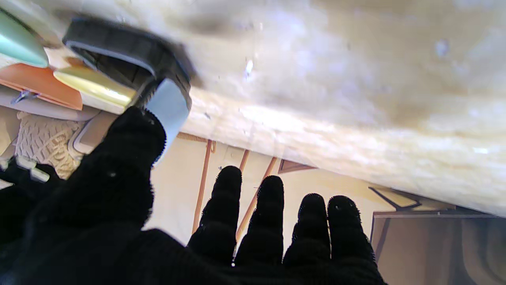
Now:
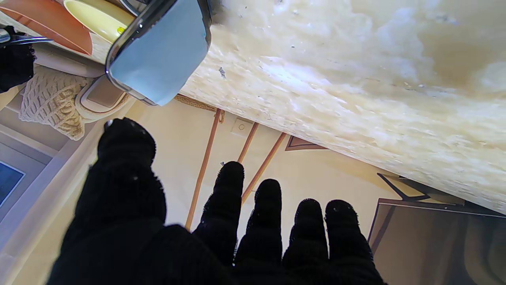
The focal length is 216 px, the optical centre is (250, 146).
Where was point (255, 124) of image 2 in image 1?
[246, 151]
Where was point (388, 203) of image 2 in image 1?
[383, 215]
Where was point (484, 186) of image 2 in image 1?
[466, 194]
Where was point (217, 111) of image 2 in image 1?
[208, 141]
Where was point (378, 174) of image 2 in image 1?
[369, 188]
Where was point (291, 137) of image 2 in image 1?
[281, 161]
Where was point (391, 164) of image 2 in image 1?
[380, 178]
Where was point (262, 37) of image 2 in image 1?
[237, 95]
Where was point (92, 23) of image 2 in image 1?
[83, 86]
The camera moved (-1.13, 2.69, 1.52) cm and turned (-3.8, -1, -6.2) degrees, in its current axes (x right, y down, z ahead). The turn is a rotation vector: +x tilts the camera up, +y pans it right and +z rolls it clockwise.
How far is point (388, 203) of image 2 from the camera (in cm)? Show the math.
In image 1: (383, 215)
Lens distortion: small
Without the rotation = (383, 215) rotated by (3.8, 1, 6.2) degrees = (378, 214)
Disparity in y = 214 − 203 = 11 px
Pixels from centre = 214 − 146 = 68 px
Depth = (focal length × move down − pixels from centre × move ahead) / disparity = (216 × 2.69 − 68 × 1.52) / 11 = (581.04 − 103.36) / 11 = 477.68 / 11 = 43.4 cm
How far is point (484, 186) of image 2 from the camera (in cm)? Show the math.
In image 1: (466, 194)
Lens distortion: too large to triangulate
Estimated depth ≈ 28.2 cm
